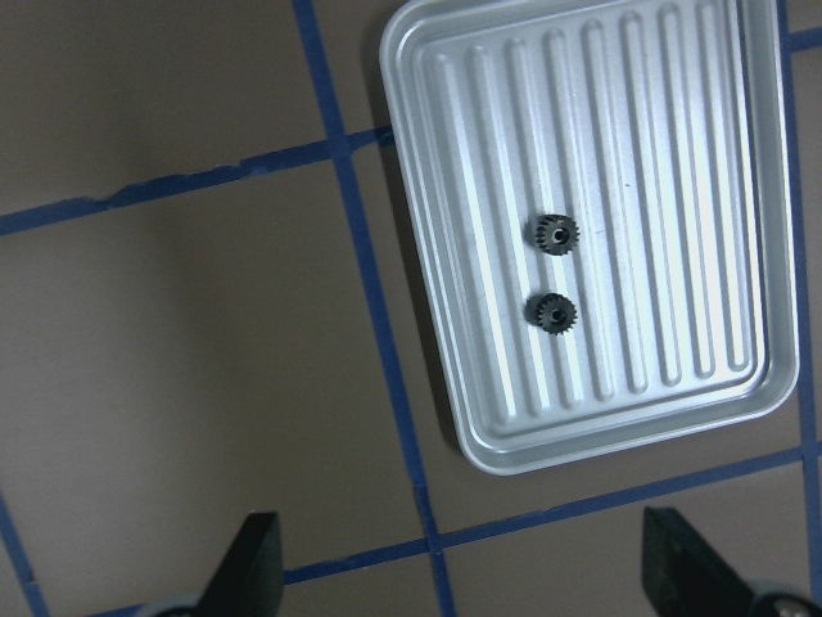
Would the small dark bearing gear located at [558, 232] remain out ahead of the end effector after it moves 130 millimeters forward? Yes.
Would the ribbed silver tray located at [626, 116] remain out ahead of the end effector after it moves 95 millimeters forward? Yes.
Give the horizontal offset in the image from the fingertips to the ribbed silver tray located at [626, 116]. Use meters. Right 0.100 meters.
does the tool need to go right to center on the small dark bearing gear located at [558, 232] Yes.
